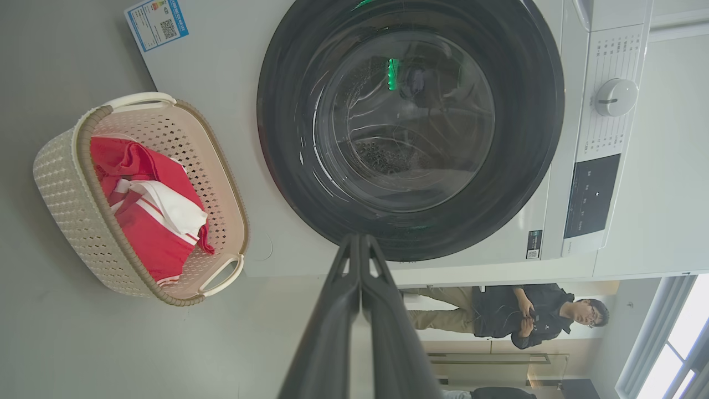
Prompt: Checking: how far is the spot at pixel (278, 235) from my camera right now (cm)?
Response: 55.9 cm

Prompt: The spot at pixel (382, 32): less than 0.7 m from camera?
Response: Yes

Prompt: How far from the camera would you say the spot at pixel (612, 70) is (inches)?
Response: 14.7 in

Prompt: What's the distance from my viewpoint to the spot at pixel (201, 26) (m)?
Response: 0.383 m

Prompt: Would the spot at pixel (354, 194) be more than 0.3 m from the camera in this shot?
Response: Yes

